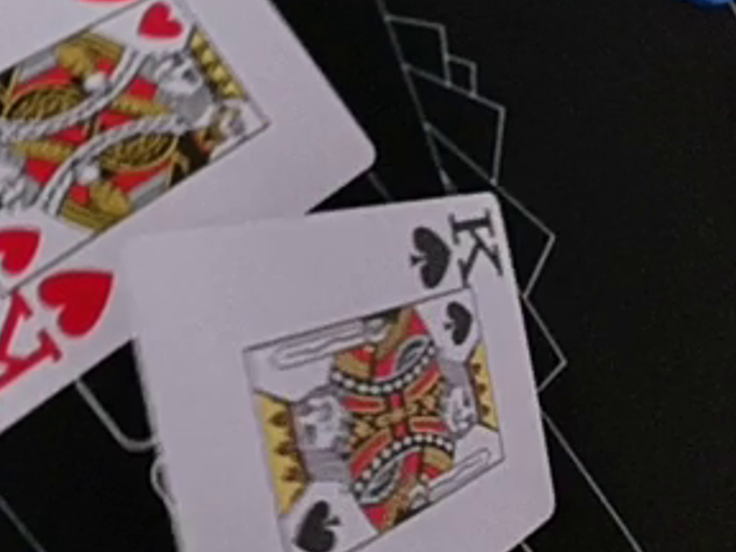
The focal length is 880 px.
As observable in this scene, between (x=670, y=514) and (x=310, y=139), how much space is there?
4.39 inches

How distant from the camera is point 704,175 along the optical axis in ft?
0.698

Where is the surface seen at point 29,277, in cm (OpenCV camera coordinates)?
(-5.1, 0.1, 12.7)

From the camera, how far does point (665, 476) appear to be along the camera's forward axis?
0.183 metres

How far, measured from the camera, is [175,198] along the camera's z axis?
0.465 ft

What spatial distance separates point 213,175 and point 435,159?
0.153 feet

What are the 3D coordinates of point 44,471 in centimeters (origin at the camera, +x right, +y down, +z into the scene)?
(-4.7, 3.0, 12.2)

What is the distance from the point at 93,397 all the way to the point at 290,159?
55 millimetres

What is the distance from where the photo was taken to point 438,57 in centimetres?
17.7

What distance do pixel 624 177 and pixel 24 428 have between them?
140 millimetres

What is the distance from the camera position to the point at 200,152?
146 mm

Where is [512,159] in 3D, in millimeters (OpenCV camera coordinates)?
(30, -24, 181)

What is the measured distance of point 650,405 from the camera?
0.185 meters

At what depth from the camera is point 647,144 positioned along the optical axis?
0.670 ft

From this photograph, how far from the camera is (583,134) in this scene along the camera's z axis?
0.193 meters

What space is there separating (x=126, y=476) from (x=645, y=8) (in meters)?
0.173

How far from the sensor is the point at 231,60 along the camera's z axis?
153 millimetres
